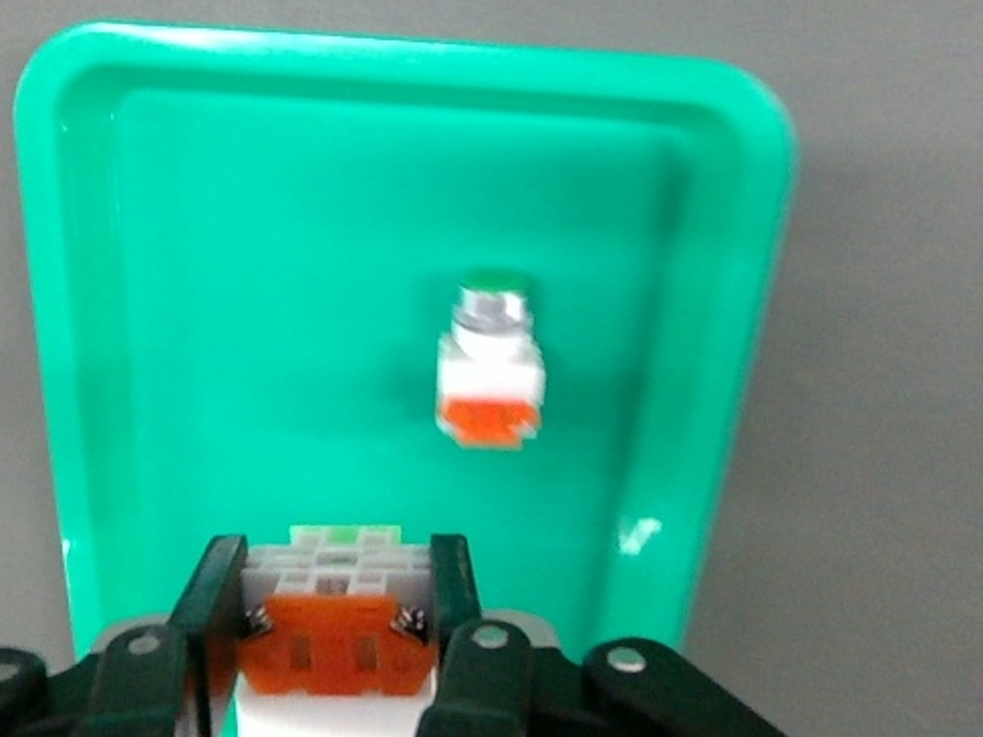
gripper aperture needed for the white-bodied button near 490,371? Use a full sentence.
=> The breadth of the white-bodied button near 490,371 is about 38 millimetres.
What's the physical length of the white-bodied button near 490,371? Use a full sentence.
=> The estimated length of the white-bodied button near 490,371 is 65 millimetres.
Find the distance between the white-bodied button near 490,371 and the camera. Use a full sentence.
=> The white-bodied button near 490,371 appears at a camera distance of 289 millimetres.
